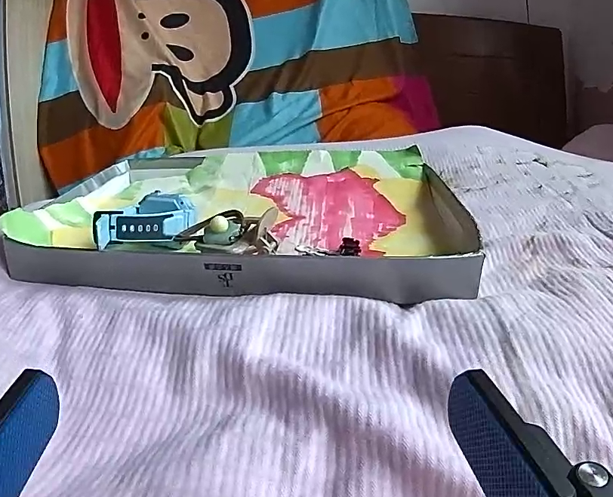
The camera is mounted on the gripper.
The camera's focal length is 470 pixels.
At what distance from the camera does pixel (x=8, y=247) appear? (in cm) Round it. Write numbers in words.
Twenty-nine centimetres

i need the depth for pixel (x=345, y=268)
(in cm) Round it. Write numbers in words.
Twenty-eight centimetres

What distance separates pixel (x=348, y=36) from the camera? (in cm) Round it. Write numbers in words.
One hundred forty-six centimetres

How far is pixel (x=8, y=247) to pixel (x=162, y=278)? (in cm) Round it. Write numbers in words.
Thirteen centimetres

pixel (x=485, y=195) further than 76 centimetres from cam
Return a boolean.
False

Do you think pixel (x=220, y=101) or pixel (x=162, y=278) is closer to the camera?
Pixel (x=162, y=278)

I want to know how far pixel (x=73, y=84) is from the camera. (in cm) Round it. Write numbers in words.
One hundred thirty-three centimetres

